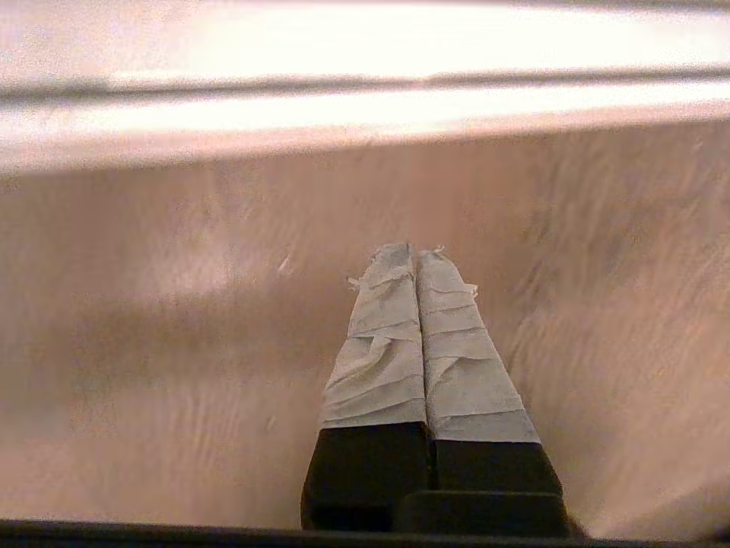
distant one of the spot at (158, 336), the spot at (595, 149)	The spot at (595, 149).
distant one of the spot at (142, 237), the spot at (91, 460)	The spot at (91, 460).
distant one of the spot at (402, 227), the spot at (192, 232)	The spot at (402, 227).
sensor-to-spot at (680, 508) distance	927 millimetres.
